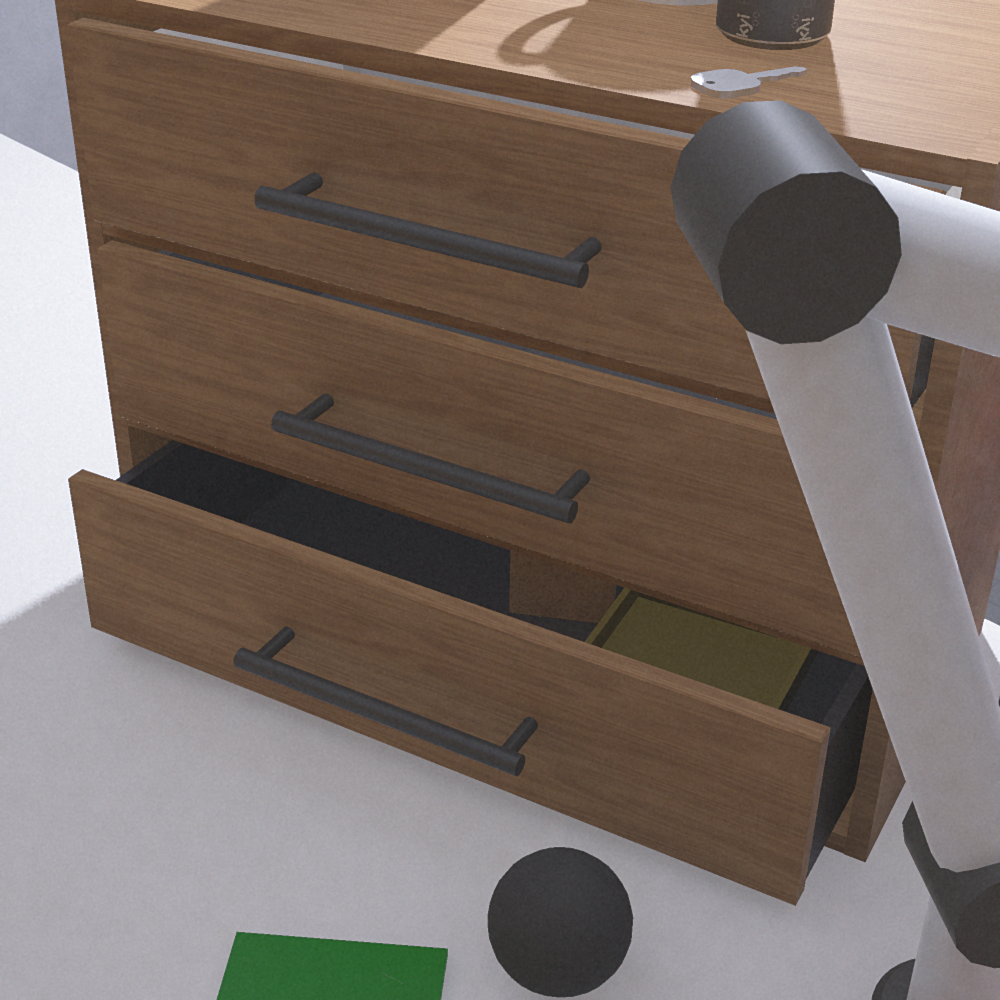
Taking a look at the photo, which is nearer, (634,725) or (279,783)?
(634,725)

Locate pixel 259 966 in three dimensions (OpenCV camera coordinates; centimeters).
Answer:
(-11.2, 21.7, 75.4)

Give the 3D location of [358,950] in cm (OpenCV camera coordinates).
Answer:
(-6.7, 21.2, 76.3)

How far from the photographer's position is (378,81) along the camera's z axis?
73.2 cm

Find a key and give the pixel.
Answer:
[739, 81]

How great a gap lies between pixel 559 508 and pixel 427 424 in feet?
0.322

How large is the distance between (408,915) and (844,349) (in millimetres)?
418

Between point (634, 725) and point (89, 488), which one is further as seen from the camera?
point (89, 488)

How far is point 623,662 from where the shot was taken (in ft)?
2.511

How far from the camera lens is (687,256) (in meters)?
0.690

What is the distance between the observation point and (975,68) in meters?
0.715

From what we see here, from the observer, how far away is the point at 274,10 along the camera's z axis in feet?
2.544

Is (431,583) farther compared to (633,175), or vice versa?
(431,583)

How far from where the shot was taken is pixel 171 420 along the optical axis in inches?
35.50

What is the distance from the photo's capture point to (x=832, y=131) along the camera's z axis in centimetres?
64.7

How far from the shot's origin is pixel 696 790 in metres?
0.773

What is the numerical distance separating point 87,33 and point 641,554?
373 mm

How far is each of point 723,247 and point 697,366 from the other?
265 mm
